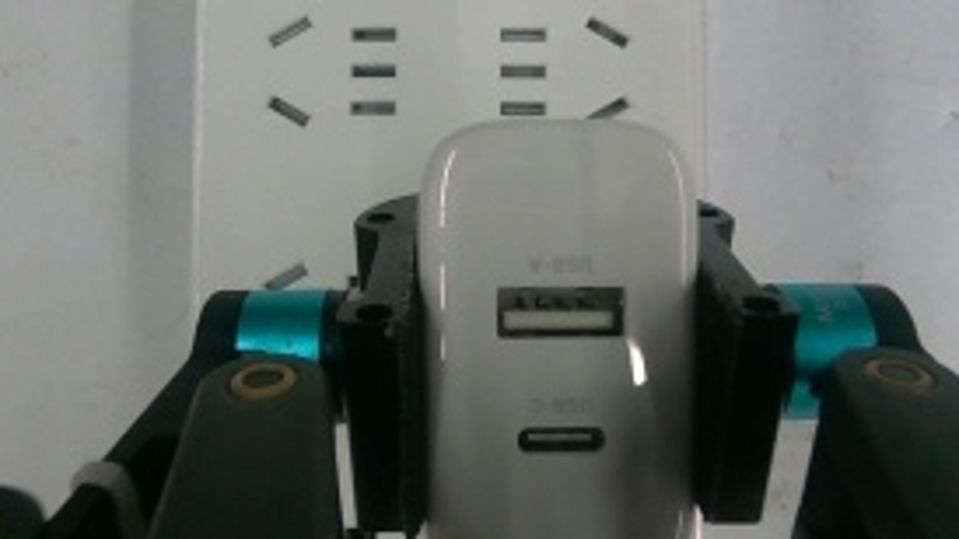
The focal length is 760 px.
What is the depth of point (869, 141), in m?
0.158
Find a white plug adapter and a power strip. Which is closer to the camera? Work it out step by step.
White plug adapter: at (554, 201), depth: about 9.0 cm
Power strip: at (421, 8), depth: about 12.9 cm
Depths: 9.0 < 12.9
Closer: white plug adapter
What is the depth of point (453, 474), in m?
0.091
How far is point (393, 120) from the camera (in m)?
0.128
